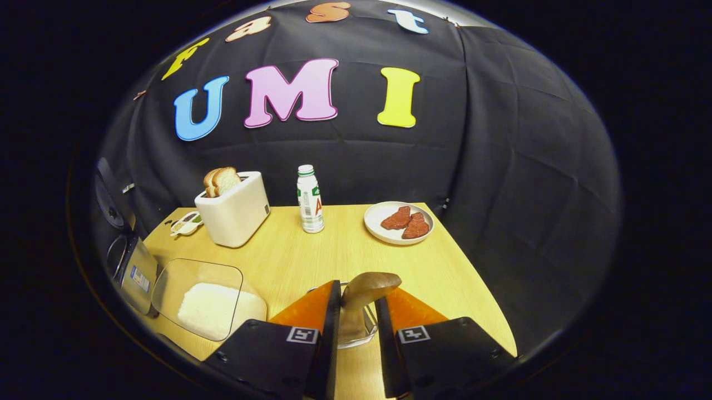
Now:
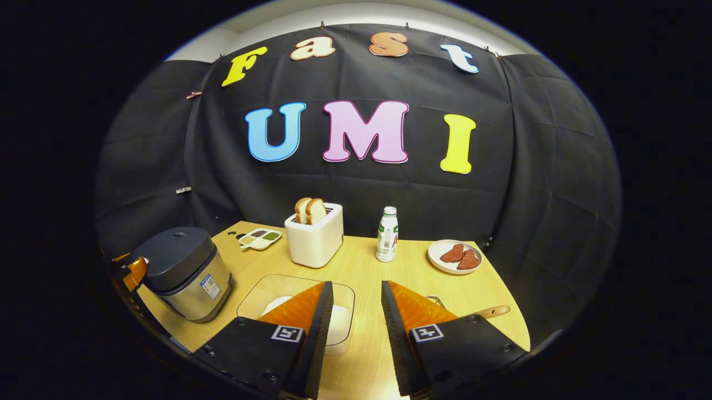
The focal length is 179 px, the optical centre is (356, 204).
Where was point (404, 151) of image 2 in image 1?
[333, 106]
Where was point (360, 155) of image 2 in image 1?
[283, 116]
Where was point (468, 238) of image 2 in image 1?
[418, 199]
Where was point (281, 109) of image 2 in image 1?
[206, 86]
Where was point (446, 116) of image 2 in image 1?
[383, 69]
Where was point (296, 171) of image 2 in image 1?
[220, 144]
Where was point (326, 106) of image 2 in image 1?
[248, 74]
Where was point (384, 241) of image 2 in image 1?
[304, 208]
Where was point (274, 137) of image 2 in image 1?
[198, 114]
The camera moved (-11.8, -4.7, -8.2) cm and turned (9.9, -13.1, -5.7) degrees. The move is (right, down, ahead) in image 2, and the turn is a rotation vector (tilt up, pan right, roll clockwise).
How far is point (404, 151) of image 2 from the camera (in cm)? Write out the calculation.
Match in image 1: (333, 106)
Lens distortion: too large to triangulate
Depth by eye ≈ 70.0 cm
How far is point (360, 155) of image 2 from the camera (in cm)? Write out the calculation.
Match in image 1: (283, 116)
Lens distortion: too large to triangulate
Depth by eye ≈ 72.0 cm
